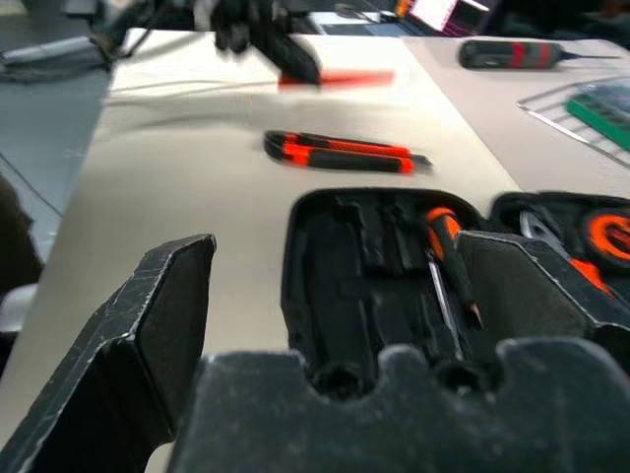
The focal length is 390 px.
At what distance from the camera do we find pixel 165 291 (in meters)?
0.068

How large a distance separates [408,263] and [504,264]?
0.186m

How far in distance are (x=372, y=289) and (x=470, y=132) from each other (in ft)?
0.905

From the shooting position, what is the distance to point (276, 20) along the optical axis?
12.16 inches

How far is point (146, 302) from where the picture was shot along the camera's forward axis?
0.207 ft

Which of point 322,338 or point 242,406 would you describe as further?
point 322,338

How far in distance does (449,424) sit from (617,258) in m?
0.290

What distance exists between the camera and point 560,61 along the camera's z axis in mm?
604

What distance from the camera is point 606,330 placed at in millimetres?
56

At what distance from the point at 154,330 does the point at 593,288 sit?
0.072 m

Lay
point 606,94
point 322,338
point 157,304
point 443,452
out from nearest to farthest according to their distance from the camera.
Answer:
1. point 443,452
2. point 157,304
3. point 322,338
4. point 606,94

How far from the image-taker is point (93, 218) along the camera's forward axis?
0.301m

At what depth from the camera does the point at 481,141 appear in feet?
1.393

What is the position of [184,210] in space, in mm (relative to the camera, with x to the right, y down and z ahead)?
(-101, -20, 313)

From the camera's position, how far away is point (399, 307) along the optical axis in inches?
9.19

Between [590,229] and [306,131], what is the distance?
0.871 ft

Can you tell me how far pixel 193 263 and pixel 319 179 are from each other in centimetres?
27.8

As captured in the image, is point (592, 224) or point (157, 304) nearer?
point (157, 304)

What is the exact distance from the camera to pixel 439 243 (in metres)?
0.272

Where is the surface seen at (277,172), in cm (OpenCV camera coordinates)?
(-3.0, -5.7, 35.7)

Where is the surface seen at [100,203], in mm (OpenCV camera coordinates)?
(-169, -26, 313)

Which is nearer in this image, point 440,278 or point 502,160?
point 440,278

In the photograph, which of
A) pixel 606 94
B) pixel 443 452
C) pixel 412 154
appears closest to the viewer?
pixel 443 452
